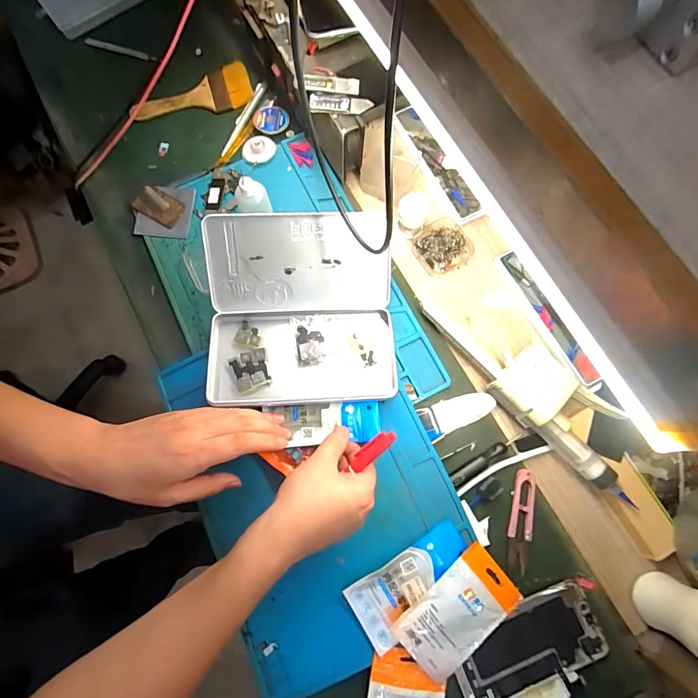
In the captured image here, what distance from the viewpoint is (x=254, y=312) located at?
41.4 cm

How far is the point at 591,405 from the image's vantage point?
39.9cm

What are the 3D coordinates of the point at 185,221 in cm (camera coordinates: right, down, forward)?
(-20.2, -15.8, 47.0)

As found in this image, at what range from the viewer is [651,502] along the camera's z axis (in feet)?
1.258

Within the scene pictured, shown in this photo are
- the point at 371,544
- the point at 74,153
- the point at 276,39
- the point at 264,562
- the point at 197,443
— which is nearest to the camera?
the point at 264,562

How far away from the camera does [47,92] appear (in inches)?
20.14

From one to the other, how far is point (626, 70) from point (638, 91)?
0.011 metres

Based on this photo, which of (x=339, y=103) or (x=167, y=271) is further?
(x=167, y=271)

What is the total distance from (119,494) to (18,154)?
1.508 m

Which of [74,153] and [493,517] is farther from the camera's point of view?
[74,153]

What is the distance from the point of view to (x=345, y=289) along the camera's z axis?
0.419 meters

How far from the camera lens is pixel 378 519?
0.382m

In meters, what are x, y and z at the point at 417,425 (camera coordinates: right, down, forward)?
(0.073, 0.082, 0.404)

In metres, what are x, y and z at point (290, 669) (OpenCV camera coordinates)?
(-0.056, 0.304, 0.359)

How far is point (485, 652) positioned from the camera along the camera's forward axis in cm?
36.3

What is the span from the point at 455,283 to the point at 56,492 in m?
0.583

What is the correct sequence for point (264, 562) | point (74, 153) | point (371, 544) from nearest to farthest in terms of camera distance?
point (264, 562) → point (371, 544) → point (74, 153)

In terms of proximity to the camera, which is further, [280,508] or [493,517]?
[493,517]

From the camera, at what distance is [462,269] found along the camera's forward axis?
456mm

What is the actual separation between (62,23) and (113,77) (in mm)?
103

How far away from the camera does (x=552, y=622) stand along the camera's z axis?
0.367 meters

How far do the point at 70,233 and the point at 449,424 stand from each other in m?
1.468

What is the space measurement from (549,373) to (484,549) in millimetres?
186
